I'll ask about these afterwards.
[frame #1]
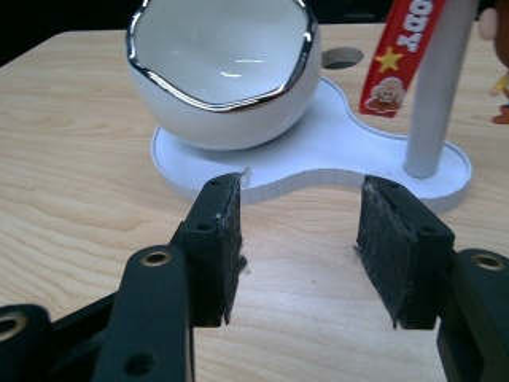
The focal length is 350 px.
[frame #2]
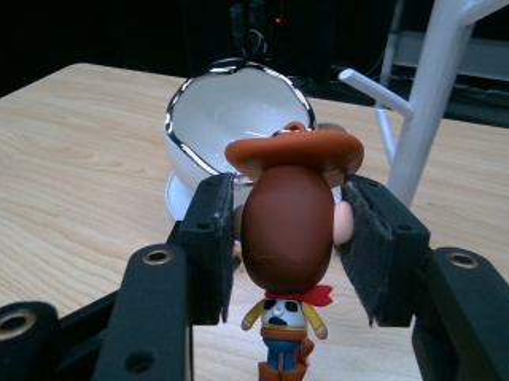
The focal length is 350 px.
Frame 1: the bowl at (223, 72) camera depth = 29 cm.
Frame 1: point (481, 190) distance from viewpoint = 21 cm.
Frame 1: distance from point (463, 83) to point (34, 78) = 55 cm.
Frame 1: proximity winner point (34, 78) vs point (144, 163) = Point (144, 163).
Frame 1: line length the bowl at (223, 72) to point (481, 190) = 21 cm.
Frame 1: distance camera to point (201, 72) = 29 cm.
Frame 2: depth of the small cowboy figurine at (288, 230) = 8 cm.
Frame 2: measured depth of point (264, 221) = 8 cm.
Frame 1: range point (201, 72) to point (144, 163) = 9 cm.
